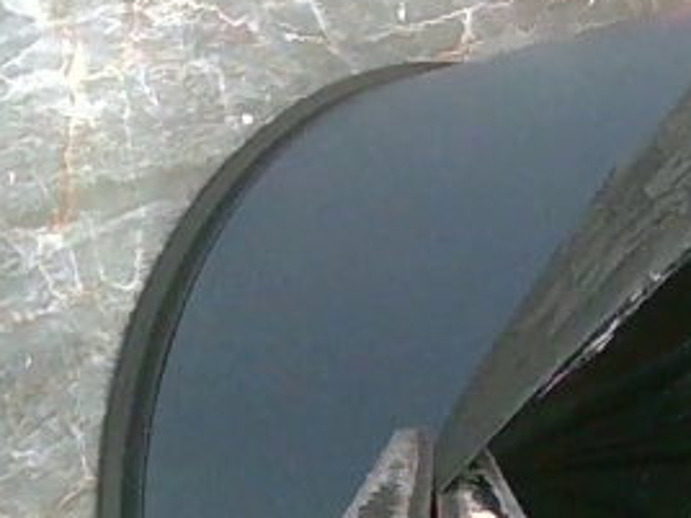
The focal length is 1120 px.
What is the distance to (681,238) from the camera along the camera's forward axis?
132mm

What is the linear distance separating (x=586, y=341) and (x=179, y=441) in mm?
124

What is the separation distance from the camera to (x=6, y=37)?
24.5 cm

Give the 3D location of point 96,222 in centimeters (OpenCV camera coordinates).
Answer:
(-5.4, -0.8, 25.3)

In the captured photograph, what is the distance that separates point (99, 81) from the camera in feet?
0.843

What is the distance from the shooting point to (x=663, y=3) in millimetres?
384

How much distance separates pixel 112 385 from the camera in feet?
0.828

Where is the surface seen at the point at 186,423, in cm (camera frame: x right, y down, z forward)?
(-3.2, 3.5, 23.5)

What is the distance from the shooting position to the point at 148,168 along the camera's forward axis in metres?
0.262

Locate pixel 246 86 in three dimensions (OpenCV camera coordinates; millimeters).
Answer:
(-24, -42, 280)

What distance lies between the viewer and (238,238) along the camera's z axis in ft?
0.828

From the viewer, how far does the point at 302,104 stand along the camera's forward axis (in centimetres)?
28.5

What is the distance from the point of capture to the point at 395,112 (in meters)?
0.253
